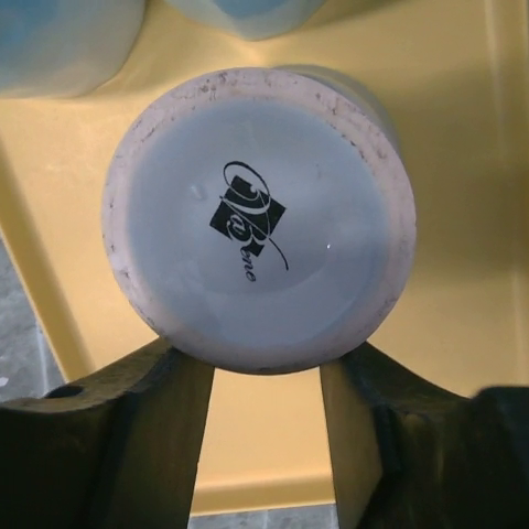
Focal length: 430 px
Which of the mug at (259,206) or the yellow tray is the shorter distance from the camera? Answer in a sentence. I'd say the mug.
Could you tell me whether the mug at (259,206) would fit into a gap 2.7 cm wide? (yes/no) no
